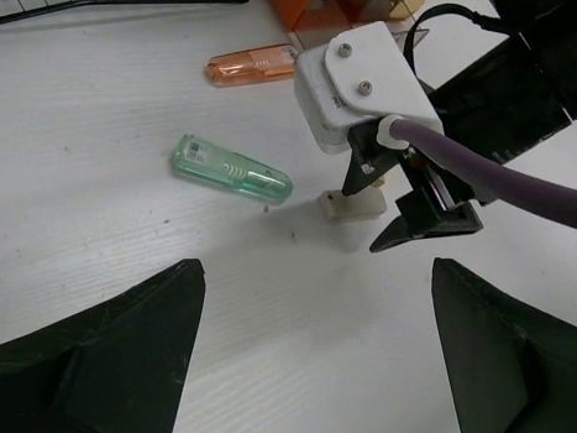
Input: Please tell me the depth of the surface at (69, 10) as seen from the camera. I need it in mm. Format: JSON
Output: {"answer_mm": 347}
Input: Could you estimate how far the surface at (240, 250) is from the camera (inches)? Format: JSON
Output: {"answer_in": 12.9}
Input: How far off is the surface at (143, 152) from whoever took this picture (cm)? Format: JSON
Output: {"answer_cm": 32.7}
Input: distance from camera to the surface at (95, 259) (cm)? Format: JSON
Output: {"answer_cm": 28.8}
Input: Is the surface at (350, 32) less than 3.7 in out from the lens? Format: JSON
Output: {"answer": false}
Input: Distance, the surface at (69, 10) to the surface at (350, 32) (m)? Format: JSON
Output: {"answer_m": 0.240}
